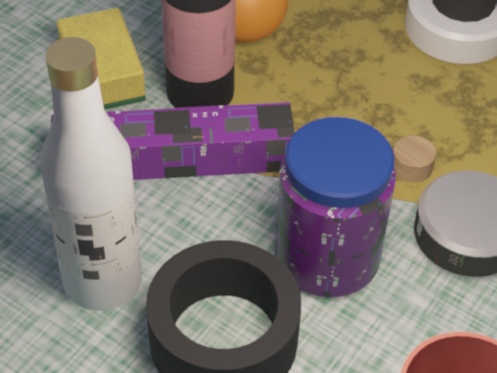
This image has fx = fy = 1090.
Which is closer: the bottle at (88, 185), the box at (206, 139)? the bottle
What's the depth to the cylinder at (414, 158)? around 88.7 centimeters
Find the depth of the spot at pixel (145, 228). around 86.3 centimeters
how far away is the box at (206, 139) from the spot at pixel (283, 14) around 17.0 centimeters
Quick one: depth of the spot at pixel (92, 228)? around 73.7 centimeters
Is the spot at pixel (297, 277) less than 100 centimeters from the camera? yes
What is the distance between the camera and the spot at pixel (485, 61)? around 99.3 centimeters
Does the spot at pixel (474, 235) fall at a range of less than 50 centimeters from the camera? no
